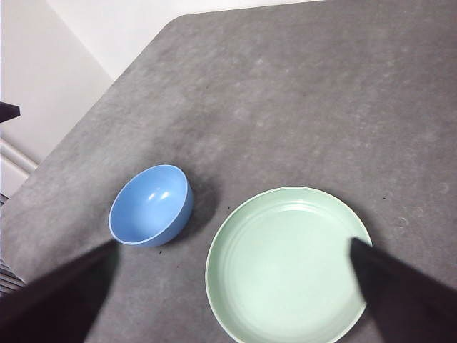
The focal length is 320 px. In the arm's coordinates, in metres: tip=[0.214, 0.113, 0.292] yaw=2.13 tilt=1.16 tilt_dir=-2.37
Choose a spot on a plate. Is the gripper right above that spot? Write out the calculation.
Plate: at (285, 265)
Where the gripper would land: below the image
Gap right in the image ≈ -0.049 m
Gap up in the image ≈ 0.118 m
Image right, in the arm's axes = (cos(yaw), sin(yaw)) = (cos(2.13), sin(2.13)) = (-0.531, 0.848)
Image up, in the arm's axes = (-sin(yaw), cos(yaw)) = (-0.848, -0.531)
Move = gap right * image right + gap up * image up = -0.049 * (-0.531, 0.848) + 0.118 * (-0.848, -0.531) = (-0.074, -0.104) m
New position = tip + move = (0.214, 0.113) + (-0.074, -0.104) = (0.140, 0.009) m
Length of the move = sqrt((-0.074)^2 + (-0.104)^2) = 0.128 m
Lined up (within 0.02 m)? 0.128 >= 0.02, so no
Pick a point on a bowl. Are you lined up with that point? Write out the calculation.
Bowl: at (151, 204)
Where the gripper would land: below the image
Gap right in the image ≈ -0.259 m
Gap up in the image ≈ 0.255 m
Image right, in the arm's axes = (cos(yaw), sin(yaw)) = (cos(2.13), sin(2.13)) = (-0.531, 0.848)
Image up, in the arm's axes = (-sin(yaw), cos(yaw)) = (-0.848, -0.531)
Move = gap right * image right + gap up * image up = -0.259 * (-0.531, 0.848) + 0.255 * (-0.848, -0.531) = (-0.079, -0.355) m
New position = tip + move = (0.214, 0.113) + (-0.079, -0.355) = (0.135, -0.242) m
Length of the move = sqrt((-0.079)^2 + (-0.355)^2) = 0.364 m
Lined up (within 0.02 m)? 0.364 >= 0.02, so no
